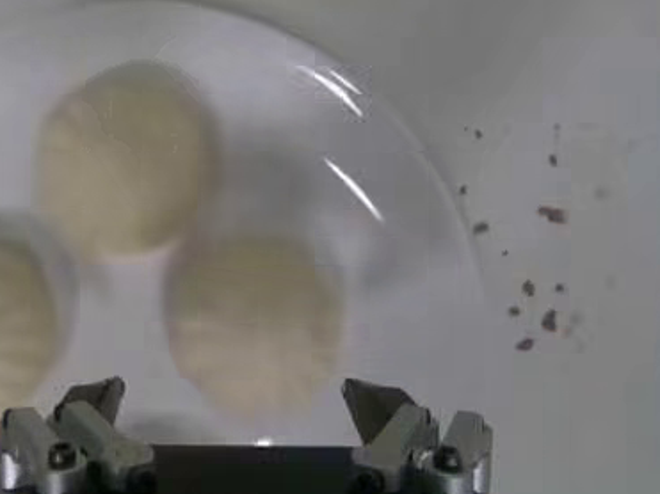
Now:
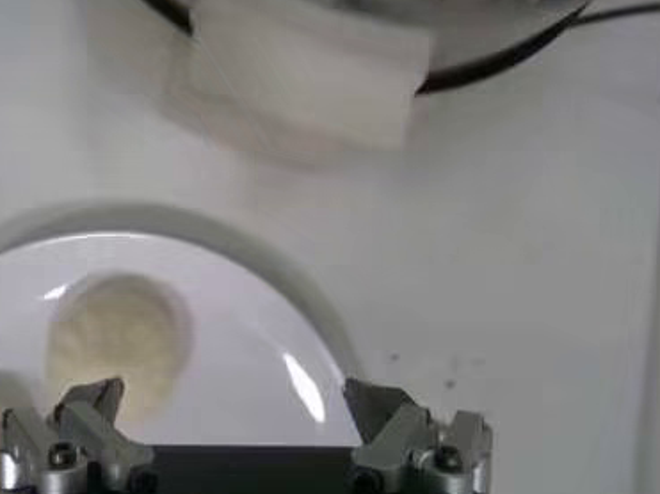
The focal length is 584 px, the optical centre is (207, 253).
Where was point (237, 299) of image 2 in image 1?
[273, 76]
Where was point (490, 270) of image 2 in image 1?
[599, 13]
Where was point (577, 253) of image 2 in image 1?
out of view
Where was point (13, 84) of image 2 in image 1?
out of view
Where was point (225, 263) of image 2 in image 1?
[249, 26]
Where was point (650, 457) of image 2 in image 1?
out of view
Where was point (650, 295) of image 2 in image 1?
out of view
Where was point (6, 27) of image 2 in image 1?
out of view
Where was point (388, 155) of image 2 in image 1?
out of view
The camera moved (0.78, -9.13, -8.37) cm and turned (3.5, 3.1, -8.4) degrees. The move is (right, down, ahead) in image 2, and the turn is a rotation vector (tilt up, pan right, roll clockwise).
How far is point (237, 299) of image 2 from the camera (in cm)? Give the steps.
Same point in image 1: (273, 76)
Lens distortion: small
Corrected for the turn = (273, 76) rotated by (-3.5, -3.1, 8.4) degrees = (262, 124)
Parallax in y = 124 - 299 = -175 px
Pixels from centre = 124 - 253 = -129 px
Depth = (focal length · move down - pixels from centre · move ahead) / parallax = (584 · (-9.13) - (-129) · (-8.37)) / (-175) = (-5331.92 - 1079.73) / (-175) = -6411.65 / (-175) = 36.6 cm
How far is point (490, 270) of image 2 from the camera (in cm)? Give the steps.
Same point in image 1: (599, 13)
Lens distortion: small
Corrected for the turn = (599, 13) rotated by (-3.5, -3.1, 8.4) degrees = (574, 115)
Parallax in y = 115 - 270 = -155 px
Pixels from centre = 115 - 253 = -138 px
Depth = (focal length · move down - pixels from centre · move ahead) / parallax = (584 · (-9.13) - (-138) · (-8.37)) / (-155) = (-5331.92 - 1155.06) / (-155) = -6486.98 / (-155) = 41.9 cm
